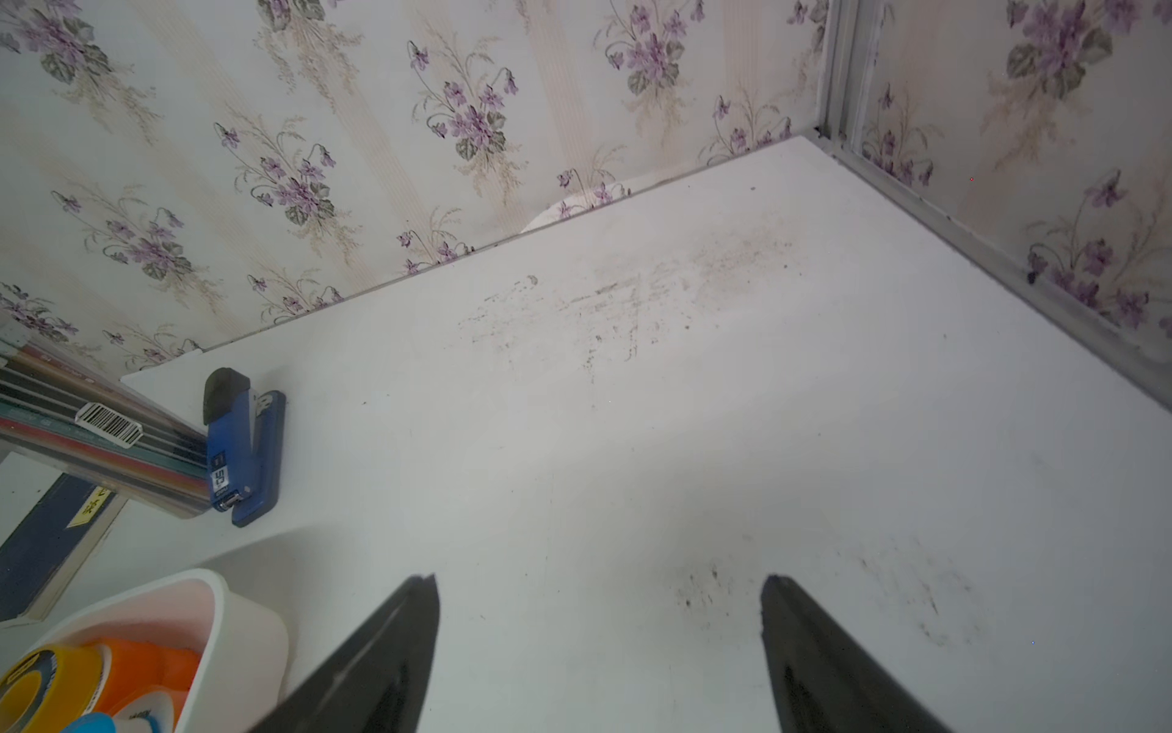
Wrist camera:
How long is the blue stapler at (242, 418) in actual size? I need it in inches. ~5.5 inches
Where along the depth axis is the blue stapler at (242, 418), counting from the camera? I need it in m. ~0.387 metres
